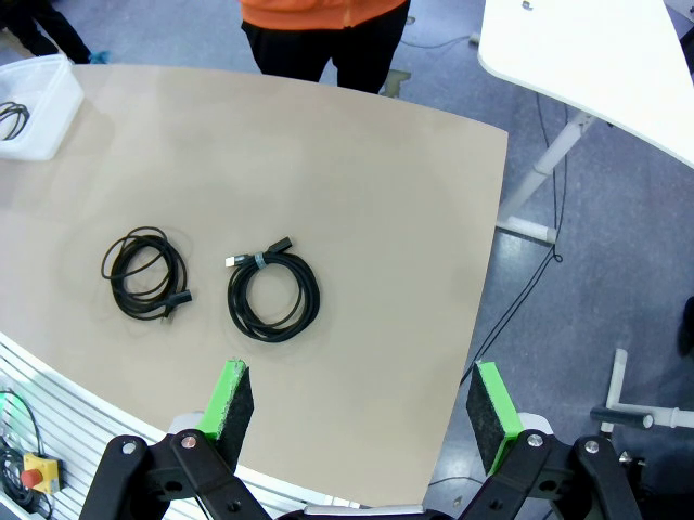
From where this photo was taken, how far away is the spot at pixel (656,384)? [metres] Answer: 1.295
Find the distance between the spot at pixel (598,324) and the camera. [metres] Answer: 1.373
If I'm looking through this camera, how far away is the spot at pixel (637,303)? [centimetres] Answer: 138.0
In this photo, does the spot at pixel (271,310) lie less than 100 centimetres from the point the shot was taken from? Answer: Yes
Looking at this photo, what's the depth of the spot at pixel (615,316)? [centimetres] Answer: 137.5
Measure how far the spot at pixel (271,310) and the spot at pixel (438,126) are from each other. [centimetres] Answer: 38.2
